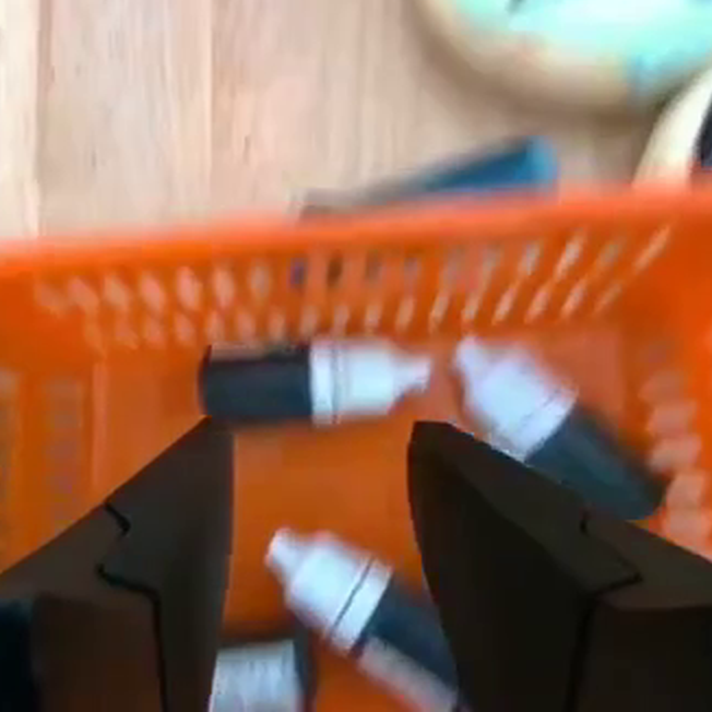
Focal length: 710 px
If the white cap near (365, 374) were pushed straight toward the pale glazed donut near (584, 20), which way would it move from the camera's view, right or left?
right

The arm nudges the white cap near (365, 374) directly toward the pale glazed donut. In which image direction does the white cap near (365, 374) move, left or right?
right

Scanning the photo from top to bottom, which of the white cap near (365, 374) or the pale glazed donut would you reach last?
the white cap

In image coordinates where y increases downward, which object has the bigger y value: the pale glazed donut or the white cap near (365, 374)?
the white cap

